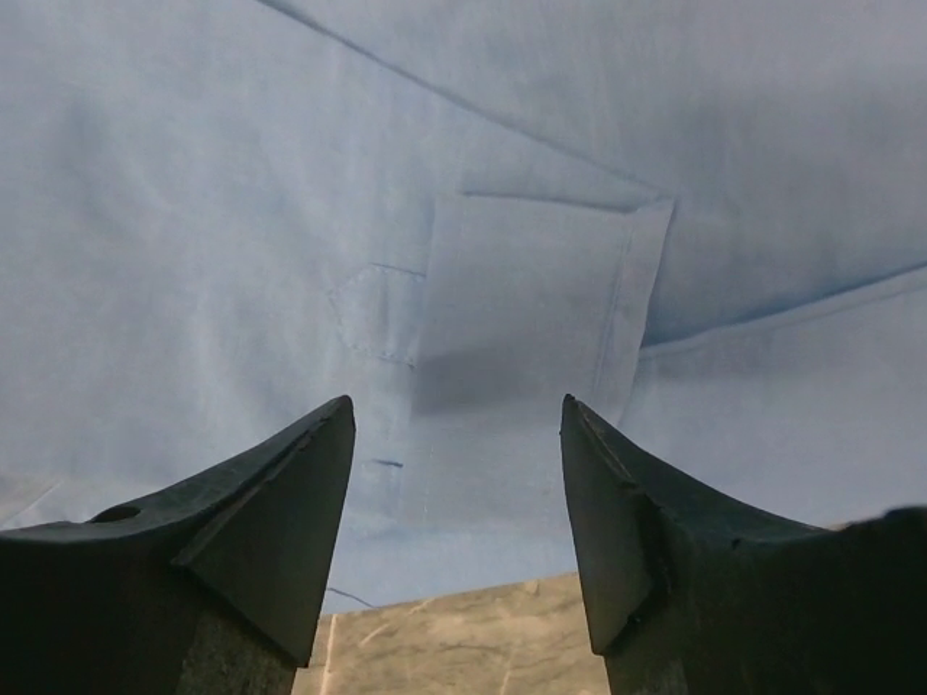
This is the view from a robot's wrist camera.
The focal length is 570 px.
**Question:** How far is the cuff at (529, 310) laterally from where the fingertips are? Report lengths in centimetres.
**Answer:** 2.3 centimetres to the right, roughly.

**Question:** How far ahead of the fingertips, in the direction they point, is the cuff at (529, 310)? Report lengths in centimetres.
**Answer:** Around 5.1 centimetres to go.

